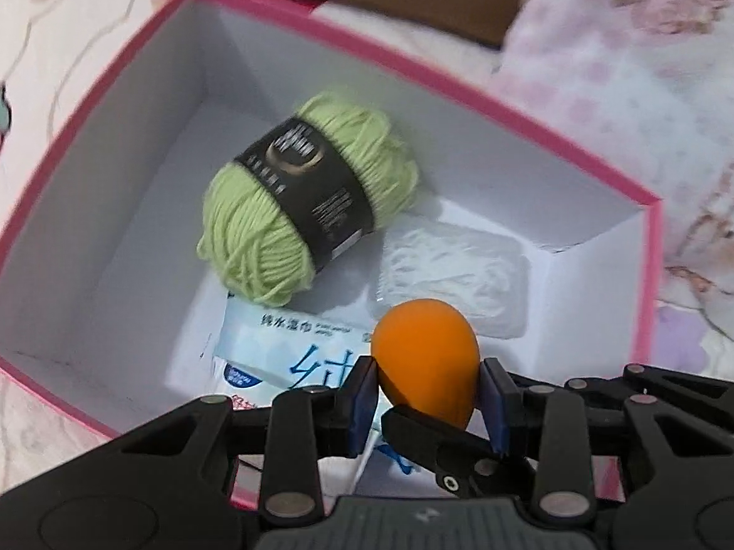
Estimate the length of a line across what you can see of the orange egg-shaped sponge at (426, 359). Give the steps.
True span ≈ 3.6 cm
Opposite edges: (410, 406), (446, 304)
Span in pixels = √((446 − 410)² + (406 − 304)²) = 108 px
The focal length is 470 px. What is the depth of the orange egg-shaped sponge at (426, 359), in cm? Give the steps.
Depth = focal length × true span ÷ span in pixels = 470 × 3.6 ÷ 108 = 15.7 cm
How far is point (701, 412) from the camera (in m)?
0.139
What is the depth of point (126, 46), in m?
0.163
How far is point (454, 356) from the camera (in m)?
0.149
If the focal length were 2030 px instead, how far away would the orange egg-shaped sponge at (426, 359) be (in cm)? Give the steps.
Depth = focal length × true span ÷ span in pixels = 2030 × 3.6 ÷ 108 = 67.7 cm
